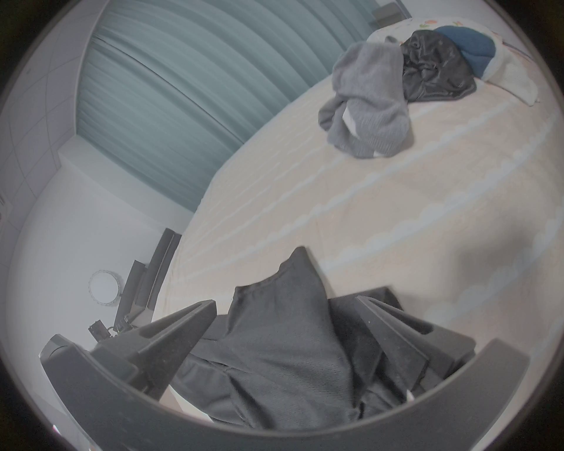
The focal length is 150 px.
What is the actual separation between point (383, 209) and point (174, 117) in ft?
6.238

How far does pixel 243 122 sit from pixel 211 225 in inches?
45.92

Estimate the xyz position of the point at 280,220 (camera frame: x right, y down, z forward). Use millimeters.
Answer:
(-2, -8, 250)

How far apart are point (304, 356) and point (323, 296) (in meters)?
0.058

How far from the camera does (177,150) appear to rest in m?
1.467

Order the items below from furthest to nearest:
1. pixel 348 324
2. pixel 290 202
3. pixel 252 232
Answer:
pixel 252 232 > pixel 290 202 > pixel 348 324

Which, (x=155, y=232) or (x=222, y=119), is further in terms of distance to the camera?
(x=155, y=232)

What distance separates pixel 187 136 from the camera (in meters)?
1.334

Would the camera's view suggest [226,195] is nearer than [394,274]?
No

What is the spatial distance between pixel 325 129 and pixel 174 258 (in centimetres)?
106.9

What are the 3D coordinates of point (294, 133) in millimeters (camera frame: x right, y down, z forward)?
(40, -277, 419)

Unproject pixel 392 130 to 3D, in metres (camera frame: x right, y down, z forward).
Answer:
(0.125, -0.107, 0.131)

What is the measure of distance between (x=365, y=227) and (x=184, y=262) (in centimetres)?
71.9

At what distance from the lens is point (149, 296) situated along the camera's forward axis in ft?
4.824

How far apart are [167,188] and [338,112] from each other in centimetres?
256.9

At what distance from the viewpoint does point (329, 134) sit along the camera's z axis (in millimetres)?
225

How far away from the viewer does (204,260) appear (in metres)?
0.415

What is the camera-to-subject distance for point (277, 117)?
80.9cm

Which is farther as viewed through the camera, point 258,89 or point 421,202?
point 258,89

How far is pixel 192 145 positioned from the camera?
1.419 m

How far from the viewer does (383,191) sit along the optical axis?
14.7 cm

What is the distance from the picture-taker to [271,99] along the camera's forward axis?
103.9cm

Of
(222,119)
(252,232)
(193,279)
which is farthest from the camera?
(222,119)
